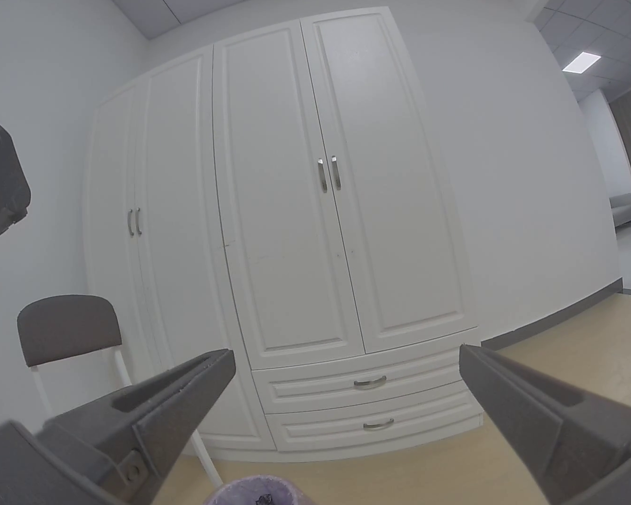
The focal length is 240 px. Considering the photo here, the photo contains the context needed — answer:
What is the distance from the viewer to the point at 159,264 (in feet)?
2.822

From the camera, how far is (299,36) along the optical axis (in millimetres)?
773

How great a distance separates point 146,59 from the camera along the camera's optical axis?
1.093m

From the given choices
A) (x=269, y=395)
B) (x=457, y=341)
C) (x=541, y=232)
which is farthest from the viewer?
(x=541, y=232)

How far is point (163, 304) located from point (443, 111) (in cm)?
174.2

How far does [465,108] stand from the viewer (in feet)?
3.895

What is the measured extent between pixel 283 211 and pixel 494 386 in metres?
0.769

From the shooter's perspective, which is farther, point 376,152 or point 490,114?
point 490,114

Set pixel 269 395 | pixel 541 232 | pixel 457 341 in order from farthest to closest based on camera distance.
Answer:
pixel 541 232 > pixel 269 395 > pixel 457 341

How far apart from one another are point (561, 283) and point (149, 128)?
2.460m

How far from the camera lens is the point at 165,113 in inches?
33.66

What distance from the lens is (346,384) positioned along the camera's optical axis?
2.538 feet

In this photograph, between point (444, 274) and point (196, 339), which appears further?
point (196, 339)

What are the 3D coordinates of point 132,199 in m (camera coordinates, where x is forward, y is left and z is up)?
(0.877, 0.768, 0.202)

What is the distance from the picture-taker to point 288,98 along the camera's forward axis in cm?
78.4

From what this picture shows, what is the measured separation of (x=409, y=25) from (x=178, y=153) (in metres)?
1.601

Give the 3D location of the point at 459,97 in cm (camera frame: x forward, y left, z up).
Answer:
(118.8, -89.2, 96.5)

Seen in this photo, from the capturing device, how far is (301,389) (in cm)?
79.5

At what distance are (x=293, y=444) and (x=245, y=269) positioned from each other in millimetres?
687

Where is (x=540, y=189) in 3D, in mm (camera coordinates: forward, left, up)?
(1145, -1444, 377)

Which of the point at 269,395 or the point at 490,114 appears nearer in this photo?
the point at 269,395

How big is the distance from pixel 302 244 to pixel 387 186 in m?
0.334

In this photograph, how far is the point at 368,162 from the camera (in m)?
0.752
